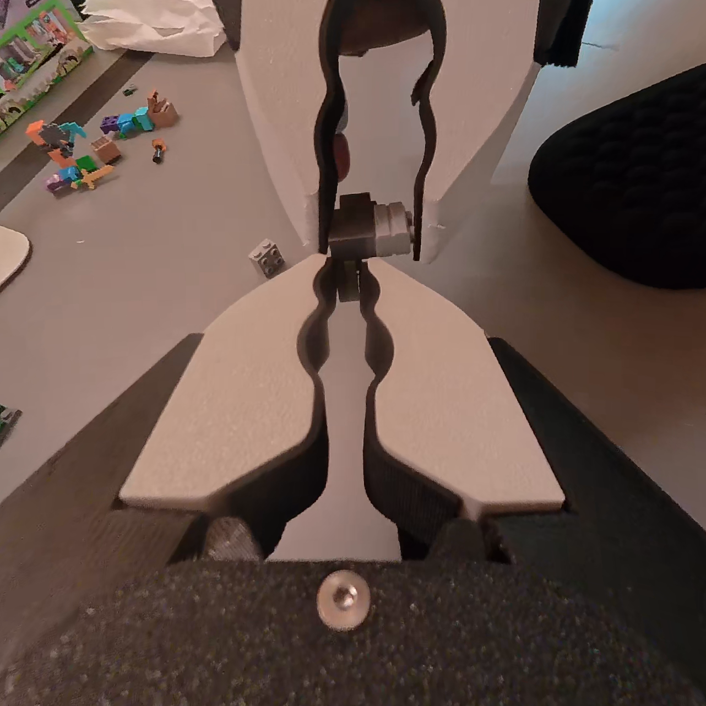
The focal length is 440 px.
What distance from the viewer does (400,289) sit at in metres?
0.11

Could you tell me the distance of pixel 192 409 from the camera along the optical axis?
7.8 cm

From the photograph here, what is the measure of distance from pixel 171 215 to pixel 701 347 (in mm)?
319

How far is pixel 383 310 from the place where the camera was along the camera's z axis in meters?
0.10

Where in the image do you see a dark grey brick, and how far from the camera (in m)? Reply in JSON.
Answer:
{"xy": [352, 229], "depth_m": 0.122}

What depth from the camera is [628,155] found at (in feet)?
0.75

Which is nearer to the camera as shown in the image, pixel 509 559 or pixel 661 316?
pixel 509 559

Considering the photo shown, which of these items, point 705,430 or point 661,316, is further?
point 661,316

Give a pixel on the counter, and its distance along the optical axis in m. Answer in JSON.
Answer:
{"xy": [166, 315], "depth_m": 0.262}

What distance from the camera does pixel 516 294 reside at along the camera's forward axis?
22.4 centimetres

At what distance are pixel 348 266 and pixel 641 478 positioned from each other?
85 millimetres

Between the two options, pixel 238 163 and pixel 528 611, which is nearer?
pixel 528 611

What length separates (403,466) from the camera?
7.1cm

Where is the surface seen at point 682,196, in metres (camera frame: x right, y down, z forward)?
(0.161, -0.078, 0.209)

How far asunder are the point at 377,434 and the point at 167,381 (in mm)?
40

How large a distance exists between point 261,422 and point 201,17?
47.2cm

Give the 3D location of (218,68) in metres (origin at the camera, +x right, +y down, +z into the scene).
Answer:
(-0.134, -0.284, 0.404)

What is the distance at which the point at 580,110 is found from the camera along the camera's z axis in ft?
0.91

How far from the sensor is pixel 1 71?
40.4cm
